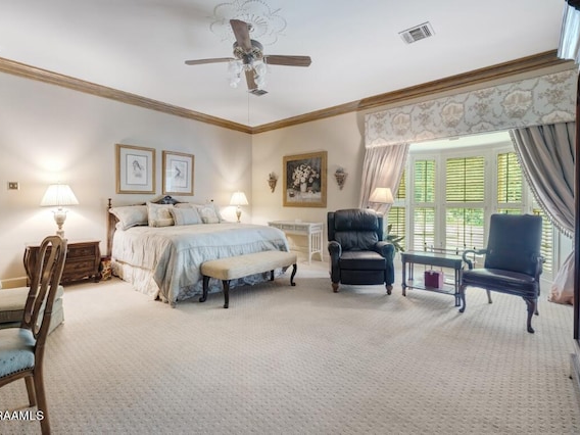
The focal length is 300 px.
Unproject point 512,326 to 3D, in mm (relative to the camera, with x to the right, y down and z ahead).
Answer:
(2128, 1046, 3007)

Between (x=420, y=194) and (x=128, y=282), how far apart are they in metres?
5.03

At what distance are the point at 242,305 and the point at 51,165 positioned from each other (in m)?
3.49

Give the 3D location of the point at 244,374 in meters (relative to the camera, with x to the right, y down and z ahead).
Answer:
(-0.32, 1.10, 2.11)

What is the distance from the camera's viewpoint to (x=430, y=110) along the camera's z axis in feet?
15.3

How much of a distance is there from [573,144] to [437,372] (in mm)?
3260

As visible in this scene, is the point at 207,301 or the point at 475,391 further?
the point at 207,301

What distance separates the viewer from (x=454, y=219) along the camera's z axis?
5228 mm

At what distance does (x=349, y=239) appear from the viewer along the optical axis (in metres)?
4.49

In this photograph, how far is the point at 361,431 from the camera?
161cm

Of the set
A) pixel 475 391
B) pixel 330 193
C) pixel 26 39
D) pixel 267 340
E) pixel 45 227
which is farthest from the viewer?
pixel 330 193

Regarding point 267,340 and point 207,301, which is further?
point 207,301

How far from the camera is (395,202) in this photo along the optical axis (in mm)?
5633

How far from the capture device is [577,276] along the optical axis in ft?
6.93

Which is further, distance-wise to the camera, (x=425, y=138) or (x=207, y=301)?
(x=425, y=138)

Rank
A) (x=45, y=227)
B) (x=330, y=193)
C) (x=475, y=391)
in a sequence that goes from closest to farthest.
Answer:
(x=475, y=391), (x=45, y=227), (x=330, y=193)

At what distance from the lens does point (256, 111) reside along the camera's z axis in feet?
19.8

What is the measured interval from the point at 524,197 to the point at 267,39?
4202mm

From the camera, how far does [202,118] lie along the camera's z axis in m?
6.19

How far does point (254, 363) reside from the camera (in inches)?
89.3

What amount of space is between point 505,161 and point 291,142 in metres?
3.79

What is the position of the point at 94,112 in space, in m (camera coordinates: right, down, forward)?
(-3.09, -1.65, 4.68)

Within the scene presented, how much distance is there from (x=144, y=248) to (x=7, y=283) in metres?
1.89
